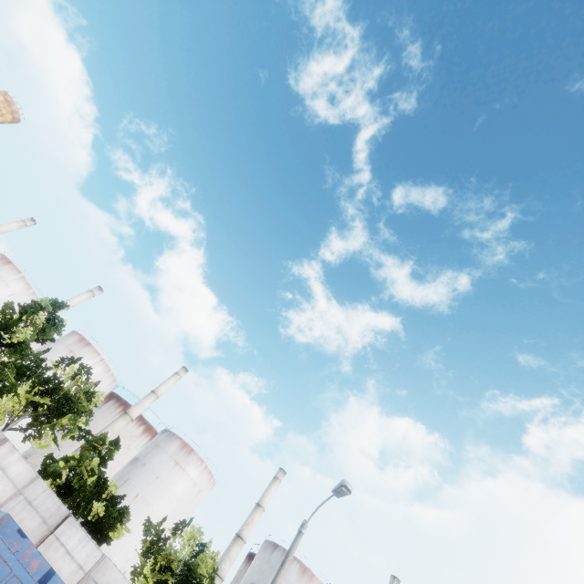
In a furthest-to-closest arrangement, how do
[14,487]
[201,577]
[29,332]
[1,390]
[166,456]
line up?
1. [166,456]
2. [29,332]
3. [1,390]
4. [201,577]
5. [14,487]

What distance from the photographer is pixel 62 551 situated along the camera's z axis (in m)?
15.2

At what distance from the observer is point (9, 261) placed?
53000 mm

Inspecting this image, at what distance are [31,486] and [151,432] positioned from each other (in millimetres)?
70457

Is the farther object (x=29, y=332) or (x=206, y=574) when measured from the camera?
(x=29, y=332)

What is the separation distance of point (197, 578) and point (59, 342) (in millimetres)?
45328

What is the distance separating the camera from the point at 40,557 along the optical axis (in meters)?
13.2

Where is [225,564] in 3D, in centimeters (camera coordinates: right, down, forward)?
(-920, 3787, 4059)

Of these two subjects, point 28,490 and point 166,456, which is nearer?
point 28,490

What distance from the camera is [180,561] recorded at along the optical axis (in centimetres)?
2095

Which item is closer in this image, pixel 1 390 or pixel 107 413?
pixel 1 390

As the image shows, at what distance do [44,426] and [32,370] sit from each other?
14.7 feet

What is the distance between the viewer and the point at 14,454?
55.3ft

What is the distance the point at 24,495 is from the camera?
52.6 ft

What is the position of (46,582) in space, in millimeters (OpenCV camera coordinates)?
(-10817, 12784, 12844)

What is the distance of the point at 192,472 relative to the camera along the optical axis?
44.6 metres

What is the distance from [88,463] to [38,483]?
7767 millimetres

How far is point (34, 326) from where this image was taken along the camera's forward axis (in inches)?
934

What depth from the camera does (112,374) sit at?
5119 cm

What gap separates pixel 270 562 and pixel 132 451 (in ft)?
156

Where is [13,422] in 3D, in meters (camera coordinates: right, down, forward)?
(-21.66, 10.10, 22.69)

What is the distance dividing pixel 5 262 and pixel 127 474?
1709 inches

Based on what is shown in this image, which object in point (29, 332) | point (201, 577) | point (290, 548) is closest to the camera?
point (290, 548)
